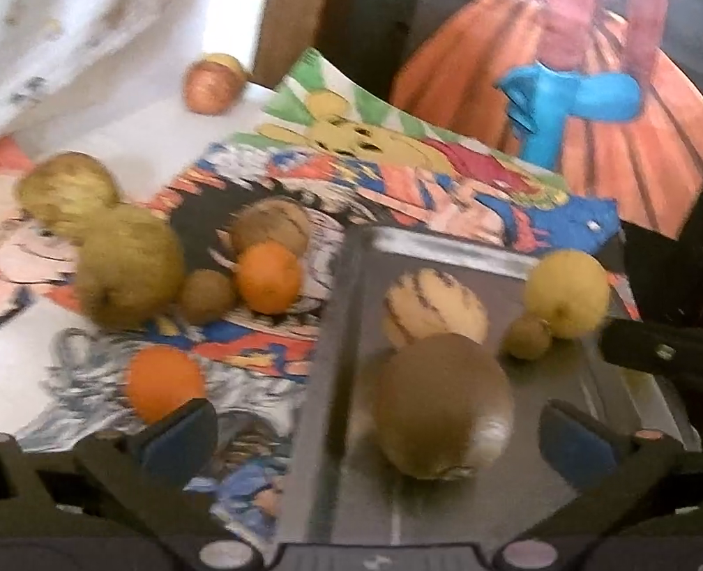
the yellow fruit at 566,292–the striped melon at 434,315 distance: 10 centimetres
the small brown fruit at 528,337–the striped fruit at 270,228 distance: 16 centimetres
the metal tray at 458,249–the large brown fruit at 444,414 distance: 20 centimetres
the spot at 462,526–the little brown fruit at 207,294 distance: 16 centimetres
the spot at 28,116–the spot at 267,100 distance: 31 centimetres
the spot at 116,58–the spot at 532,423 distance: 48 centimetres
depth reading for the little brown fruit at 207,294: 25 centimetres
